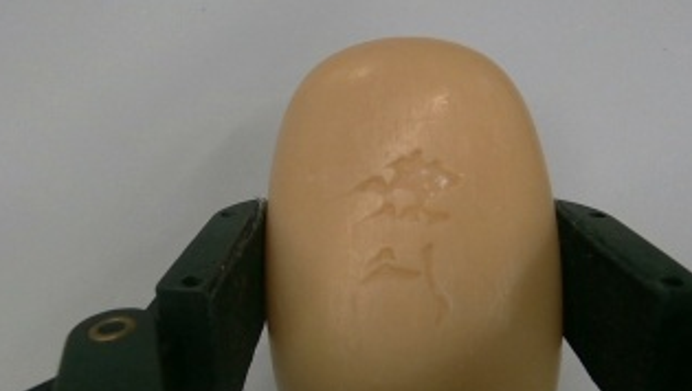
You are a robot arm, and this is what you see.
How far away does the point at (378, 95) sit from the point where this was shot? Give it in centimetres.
About 8.8cm
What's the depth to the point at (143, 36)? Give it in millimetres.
About 184mm
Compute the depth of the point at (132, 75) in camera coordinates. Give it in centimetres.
About 17.8cm
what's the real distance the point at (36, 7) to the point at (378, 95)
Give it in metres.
About 0.175m
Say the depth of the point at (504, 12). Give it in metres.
About 0.178m
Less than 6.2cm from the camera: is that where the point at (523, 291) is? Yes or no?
No
